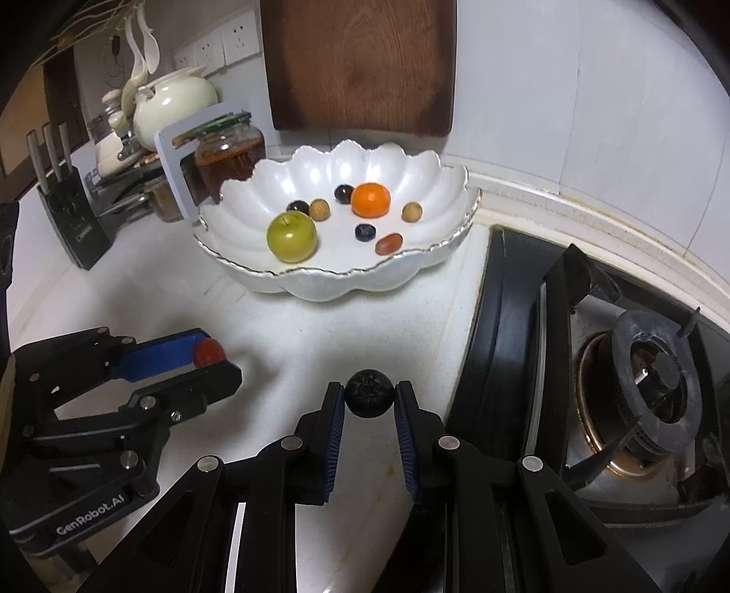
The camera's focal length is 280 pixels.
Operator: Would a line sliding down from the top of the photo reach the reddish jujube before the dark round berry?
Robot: yes
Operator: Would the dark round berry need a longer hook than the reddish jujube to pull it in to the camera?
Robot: no
